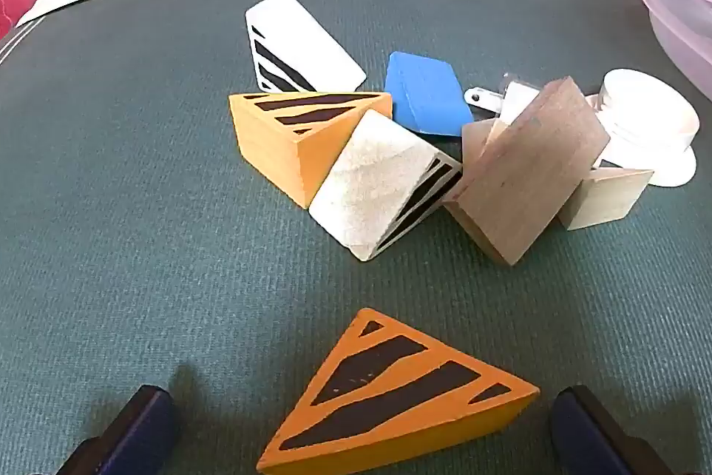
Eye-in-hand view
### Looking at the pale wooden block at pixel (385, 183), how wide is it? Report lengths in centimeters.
3

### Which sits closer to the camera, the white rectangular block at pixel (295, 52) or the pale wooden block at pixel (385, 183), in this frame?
pale wooden block

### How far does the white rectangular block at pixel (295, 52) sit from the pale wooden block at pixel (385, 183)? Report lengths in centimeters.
9

